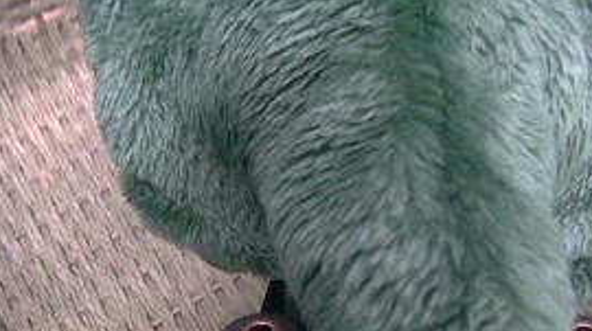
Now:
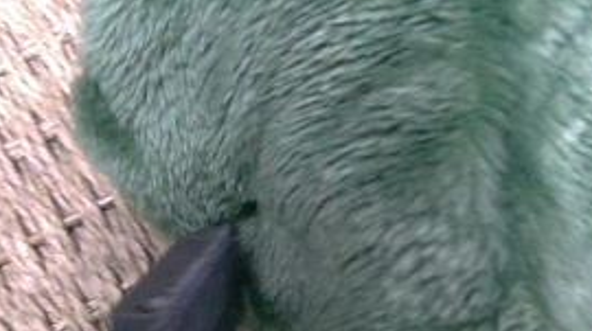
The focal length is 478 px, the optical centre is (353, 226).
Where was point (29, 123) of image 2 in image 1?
[133, 266]
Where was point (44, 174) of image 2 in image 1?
[141, 295]
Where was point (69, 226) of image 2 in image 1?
[154, 326]
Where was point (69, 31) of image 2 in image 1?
hidden
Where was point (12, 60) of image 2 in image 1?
[124, 229]
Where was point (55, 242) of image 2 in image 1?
out of view
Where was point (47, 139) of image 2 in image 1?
[143, 274]
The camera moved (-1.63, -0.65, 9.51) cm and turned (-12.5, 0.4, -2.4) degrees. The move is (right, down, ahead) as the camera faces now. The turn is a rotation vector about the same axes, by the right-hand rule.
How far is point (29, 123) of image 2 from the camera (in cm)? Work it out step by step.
Same point in image 1: (133, 266)
Lens distortion: small
With the camera's turn undone = (133, 266) rotated by (12.5, -0.4, 2.4) degrees = (128, 152)
Disparity in x = 128 - 29 = 99 px
Pixels from centre = 128 - 353 = -225 px
Depth = (focal length · move right - pixels from centre · move ahead) / disparity = (478 · (-1.63) - (-225) · 9.51) / 99 = (-779.14 - (-2139.75)) / 99 = 1360.61 / 99 = 13.7 cm
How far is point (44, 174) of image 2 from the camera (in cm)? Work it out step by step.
Same point in image 1: (141, 295)
Lens distortion: small
With the camera's turn undone = (141, 295) rotated by (12.5, -0.4, 2.4) degrees = (138, 181)
Disparity in x = 138 - 44 = 94 px
Pixels from centre = 138 - 353 = -215 px
Depth = (focal length · move right - pixels from centre · move ahead) / disparity = (478 · (-1.63) - (-215) · 9.51) / 94 = (-779.14 - (-2044.65)) / 94 = 1265.51 / 94 = 13.5 cm
